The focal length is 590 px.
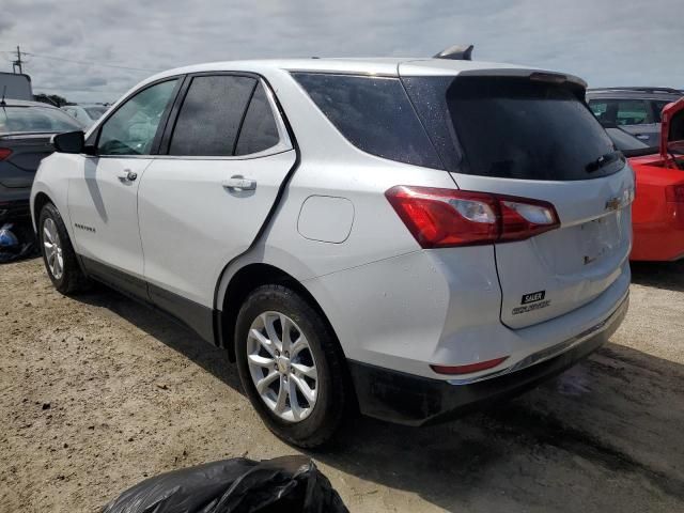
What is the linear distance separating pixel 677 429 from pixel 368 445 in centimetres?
153

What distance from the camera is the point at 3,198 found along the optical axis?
6094mm

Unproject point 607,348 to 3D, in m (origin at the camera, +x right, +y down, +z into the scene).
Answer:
(1.74, 0.61, 3.83)

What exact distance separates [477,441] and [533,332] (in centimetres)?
83

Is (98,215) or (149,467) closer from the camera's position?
(149,467)

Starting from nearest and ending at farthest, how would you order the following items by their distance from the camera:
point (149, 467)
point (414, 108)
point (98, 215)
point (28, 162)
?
point (414, 108)
point (149, 467)
point (98, 215)
point (28, 162)

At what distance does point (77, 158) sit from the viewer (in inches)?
167

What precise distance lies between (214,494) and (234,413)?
1378 millimetres

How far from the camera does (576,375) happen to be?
3455 mm

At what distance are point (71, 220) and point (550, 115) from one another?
11.4 feet

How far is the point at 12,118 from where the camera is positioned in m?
6.76

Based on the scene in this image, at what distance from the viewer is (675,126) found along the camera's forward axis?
5.07m

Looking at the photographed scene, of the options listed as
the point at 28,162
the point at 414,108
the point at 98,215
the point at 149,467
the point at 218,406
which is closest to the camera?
the point at 414,108

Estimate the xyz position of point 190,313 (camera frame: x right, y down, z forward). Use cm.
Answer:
(-82, 31, 316)

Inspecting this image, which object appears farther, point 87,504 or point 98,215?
point 98,215

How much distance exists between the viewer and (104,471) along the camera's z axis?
2.61 metres

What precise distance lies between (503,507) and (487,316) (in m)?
0.84

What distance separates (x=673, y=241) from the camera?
15.4 ft

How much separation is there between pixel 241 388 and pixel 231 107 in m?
1.57

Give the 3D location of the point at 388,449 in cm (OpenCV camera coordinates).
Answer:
(22, 91, 277)

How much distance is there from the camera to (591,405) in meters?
3.11

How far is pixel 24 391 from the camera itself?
10.9 feet

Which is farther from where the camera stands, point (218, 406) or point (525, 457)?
point (218, 406)
